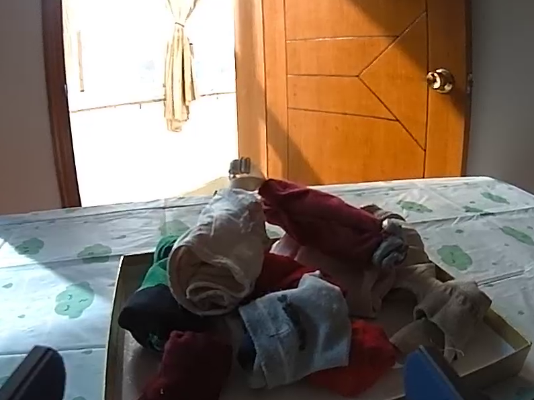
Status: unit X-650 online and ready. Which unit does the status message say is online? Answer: The status message says unit X-650 is online.
Which is at less depth: the dark red roll at (322, 220) or the beige roll at (221, 264)? Answer: the beige roll
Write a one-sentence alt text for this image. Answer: A shallow box of rolled and folded clothes sits on a table with a patterned cloth, in front of a wooden door and a sunlit opening.
Before I do anything, I need to know how wide the beige roll at (221, 264) is. A rough figure will do. Spell it out. Answer: seven centimetres
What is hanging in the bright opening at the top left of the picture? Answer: It is a pale yellowish curtain gathered and tied in the middle.
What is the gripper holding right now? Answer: Nothing; it's open and empty.
